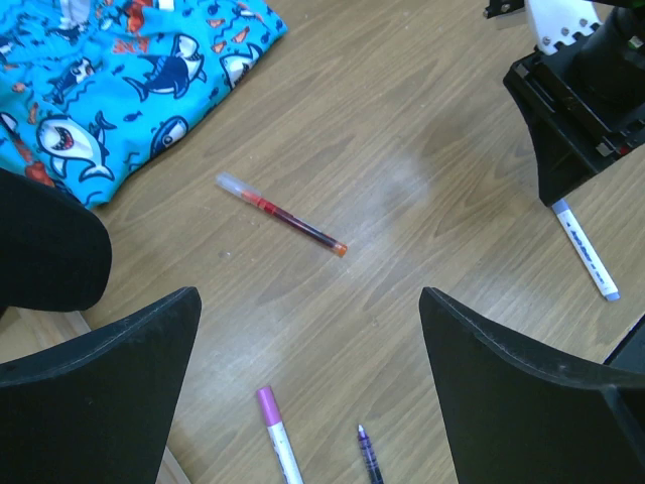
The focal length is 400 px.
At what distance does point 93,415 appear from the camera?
83 millimetres

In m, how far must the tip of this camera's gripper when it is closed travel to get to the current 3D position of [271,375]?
0.21

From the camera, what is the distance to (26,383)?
0.214 ft

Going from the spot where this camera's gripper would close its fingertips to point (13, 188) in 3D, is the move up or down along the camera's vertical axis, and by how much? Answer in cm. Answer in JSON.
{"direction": "up", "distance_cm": 4.9}

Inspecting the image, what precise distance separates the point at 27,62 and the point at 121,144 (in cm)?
13.9

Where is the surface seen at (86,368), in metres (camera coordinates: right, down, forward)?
(-0.049, 0.025, 0.081)

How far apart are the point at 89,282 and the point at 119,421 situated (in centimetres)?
18.4

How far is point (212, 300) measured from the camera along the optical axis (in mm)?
353

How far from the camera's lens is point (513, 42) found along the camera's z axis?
1.451 feet

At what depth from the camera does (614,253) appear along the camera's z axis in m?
0.38

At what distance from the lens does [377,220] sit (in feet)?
1.25

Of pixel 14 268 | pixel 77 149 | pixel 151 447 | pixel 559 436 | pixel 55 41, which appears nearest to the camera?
pixel 559 436

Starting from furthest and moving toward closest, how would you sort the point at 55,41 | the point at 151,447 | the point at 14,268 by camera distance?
the point at 55,41
the point at 14,268
the point at 151,447

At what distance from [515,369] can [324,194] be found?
0.32 meters

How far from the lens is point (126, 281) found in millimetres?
355

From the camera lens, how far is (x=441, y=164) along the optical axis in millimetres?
398

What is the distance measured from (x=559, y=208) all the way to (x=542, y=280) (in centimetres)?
7.5

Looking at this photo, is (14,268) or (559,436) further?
(14,268)

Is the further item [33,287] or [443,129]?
[443,129]

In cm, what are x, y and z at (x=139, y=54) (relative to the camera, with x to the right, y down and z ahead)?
(-17.5, -18.1, 36.8)

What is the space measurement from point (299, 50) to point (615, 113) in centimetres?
30.5

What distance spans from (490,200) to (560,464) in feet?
1.17

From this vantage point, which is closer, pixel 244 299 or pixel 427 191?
pixel 244 299

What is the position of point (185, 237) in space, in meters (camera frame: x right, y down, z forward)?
(-0.130, -0.009, 0.368)

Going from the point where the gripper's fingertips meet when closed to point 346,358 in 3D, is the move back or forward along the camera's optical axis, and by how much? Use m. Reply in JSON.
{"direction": "forward", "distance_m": 0.195}

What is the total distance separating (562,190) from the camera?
32.4 cm

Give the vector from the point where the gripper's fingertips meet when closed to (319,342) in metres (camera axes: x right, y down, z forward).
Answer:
(0.002, 0.065, 0.198)
